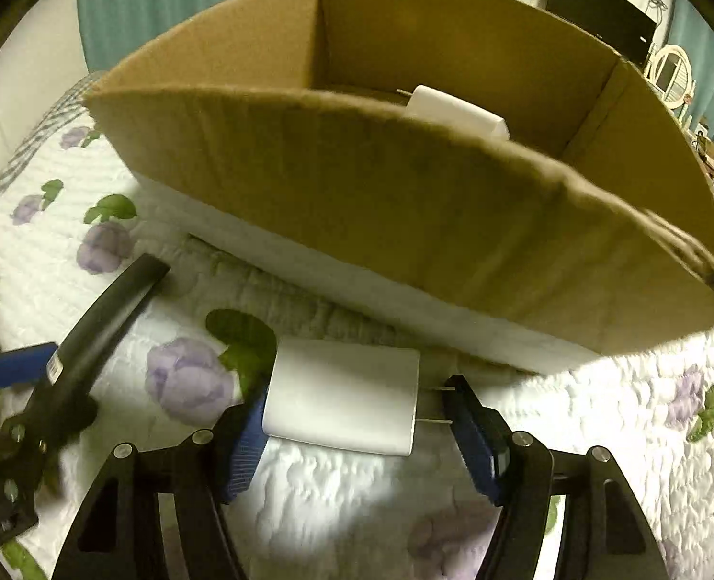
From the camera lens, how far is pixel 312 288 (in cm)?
11.7

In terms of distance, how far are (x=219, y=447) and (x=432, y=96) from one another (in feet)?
0.576

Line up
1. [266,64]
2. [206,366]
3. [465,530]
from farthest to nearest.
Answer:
[266,64] → [206,366] → [465,530]

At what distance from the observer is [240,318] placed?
125mm

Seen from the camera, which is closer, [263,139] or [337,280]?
[263,139]

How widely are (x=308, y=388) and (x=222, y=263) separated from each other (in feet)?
0.261

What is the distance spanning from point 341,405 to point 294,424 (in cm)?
1.7

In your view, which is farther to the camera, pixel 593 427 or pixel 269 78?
pixel 269 78

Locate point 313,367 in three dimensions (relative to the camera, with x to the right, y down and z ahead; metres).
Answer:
(-0.015, 0.027, 0.100)

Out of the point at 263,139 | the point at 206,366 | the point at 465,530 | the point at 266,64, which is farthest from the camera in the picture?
the point at 266,64

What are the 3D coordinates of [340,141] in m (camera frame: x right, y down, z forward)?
(-0.003, -0.024, 0.043)

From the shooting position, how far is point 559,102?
13.9cm

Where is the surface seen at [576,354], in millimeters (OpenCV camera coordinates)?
(67, 19, 71)

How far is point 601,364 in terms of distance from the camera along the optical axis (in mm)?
105

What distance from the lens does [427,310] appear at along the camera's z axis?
0.083 m

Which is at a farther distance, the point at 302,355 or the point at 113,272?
the point at 113,272

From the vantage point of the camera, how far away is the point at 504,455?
65 millimetres

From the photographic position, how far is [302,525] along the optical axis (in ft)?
0.258

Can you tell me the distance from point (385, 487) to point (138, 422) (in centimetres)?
10.6

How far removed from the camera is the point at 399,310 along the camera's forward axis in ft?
0.304

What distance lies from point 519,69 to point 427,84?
2.85 inches

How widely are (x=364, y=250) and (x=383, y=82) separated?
202mm

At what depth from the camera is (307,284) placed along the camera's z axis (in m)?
0.115
